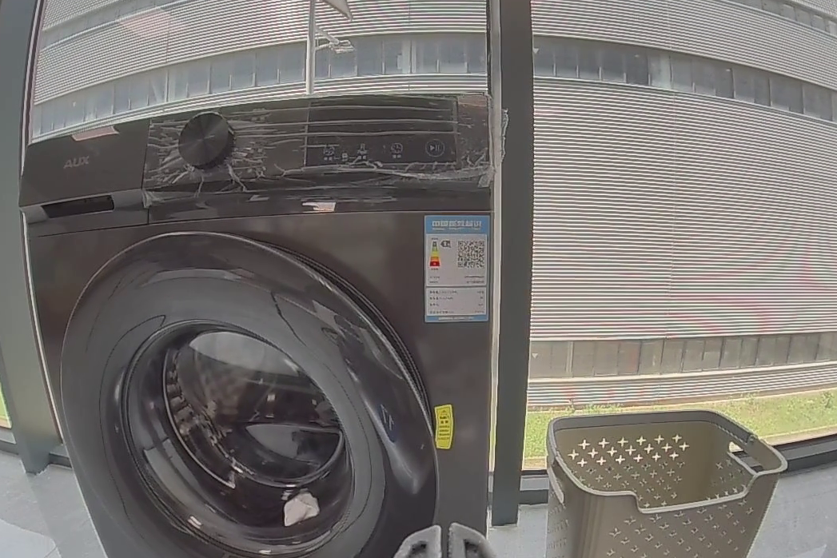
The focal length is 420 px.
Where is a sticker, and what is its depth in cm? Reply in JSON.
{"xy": [455, 251], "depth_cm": 41.9}
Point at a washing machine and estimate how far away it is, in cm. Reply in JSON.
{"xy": [263, 387], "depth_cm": 47.5}
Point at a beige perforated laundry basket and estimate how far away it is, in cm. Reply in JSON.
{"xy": [631, 481], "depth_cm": 76.7}
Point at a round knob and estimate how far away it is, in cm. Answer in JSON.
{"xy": [209, 136], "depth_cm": 36.9}
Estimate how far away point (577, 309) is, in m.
0.946
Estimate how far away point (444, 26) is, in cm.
87.6
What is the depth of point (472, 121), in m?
0.392
